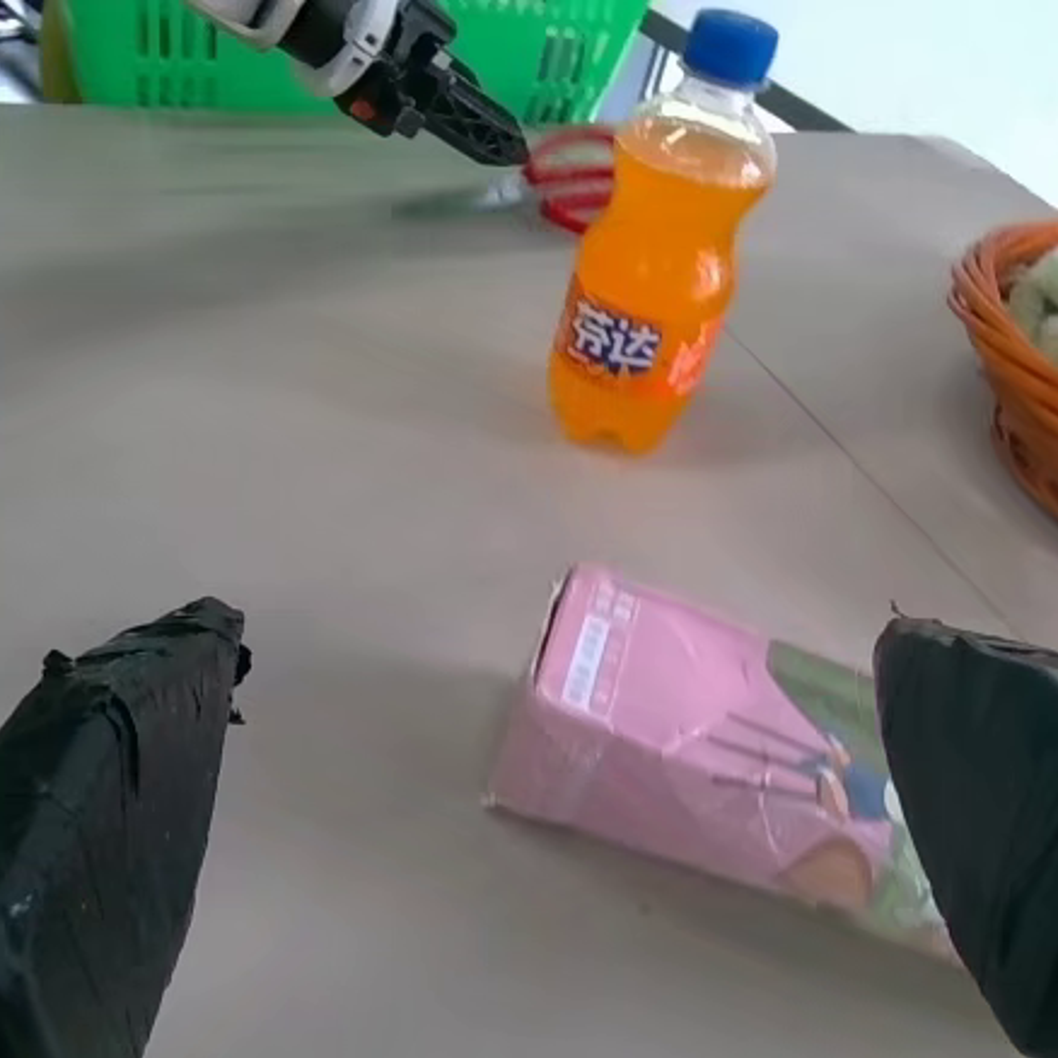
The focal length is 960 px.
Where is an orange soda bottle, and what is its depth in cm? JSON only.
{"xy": [653, 278], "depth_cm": 34.0}
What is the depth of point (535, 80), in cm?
63.9
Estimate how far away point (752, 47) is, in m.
0.307
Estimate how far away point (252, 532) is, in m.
0.324
